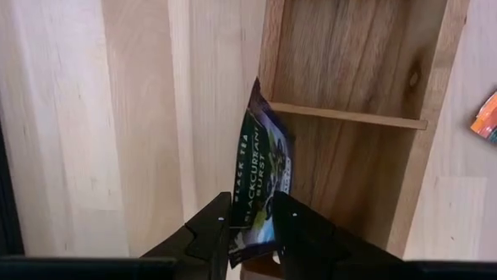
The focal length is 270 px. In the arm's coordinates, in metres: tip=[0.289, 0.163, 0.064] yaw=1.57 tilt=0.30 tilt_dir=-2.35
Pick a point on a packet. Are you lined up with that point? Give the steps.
Packet: at (264, 145)
Spot straight below the gripper: (254, 202)
Offset right in the picture: about 0.004 m
Offset up in the picture: about 0.023 m
Picture right, in the arm's axes = (cos(yaw), sin(yaw)) = (cos(1.57), sin(1.57)) = (0.001, 1.000)
Picture up, in the arm's axes = (-sin(yaw), cos(yaw)) = (-1.000, 0.001)
Move = offset right * picture right + offset up * picture up = 0.004 * (0.001, 1.000) + 0.023 * (-1.000, 0.001) = (-0.023, 0.004) m
New position = tip + move = (0.289, 0.163) + (-0.023, 0.004) = (0.266, 0.167) m
Distance to move = sqrt((-0.023)^2 + 0.004^2) = 0.023 m
Lined up (within 0.02 m)? 0.023 >= 0.02, so no
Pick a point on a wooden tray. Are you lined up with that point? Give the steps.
Wooden tray: at (357, 55)
Spot straight below the gripper: (254, 202)
Offset right in the picture: about 0.049 m
Offset up in the picture: about 0.068 m
Picture right, in the arm's axes = (cos(yaw), sin(yaw)) = (cos(1.57), sin(1.57)) = (0.001, 1.000)
Picture up, in the arm's axes = (-sin(yaw), cos(yaw)) = (-1.000, 0.001)
Move = offset right * picture right + offset up * picture up = 0.049 * (0.001, 1.000) + 0.068 * (-1.000, 0.001) = (-0.068, 0.049) m
New position = tip + move = (0.289, 0.163) + (-0.068, 0.049) = (0.221, 0.212) m
Distance to move = sqrt((-0.068)^2 + 0.049^2) = 0.084 m
Lined up (within 0.02 m)? 0.084 >= 0.02, so no
